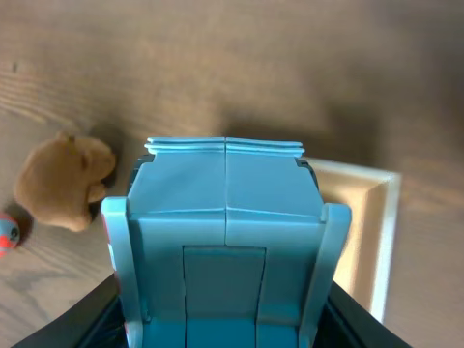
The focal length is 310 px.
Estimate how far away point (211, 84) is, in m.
0.388
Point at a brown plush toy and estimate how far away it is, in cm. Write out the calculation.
Location: (72, 162)
Endpoints: (48, 223), (78, 137)
Span in pixels = √((78 - 48)² + (223 - 137)²) = 91 px
Physical span ≈ 10.1 cm
Distance from the camera = focal length · physical span / span in pixels = 310 · 10.1 / 91 = 34.4 cm
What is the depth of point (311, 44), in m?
0.366
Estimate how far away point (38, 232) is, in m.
0.415
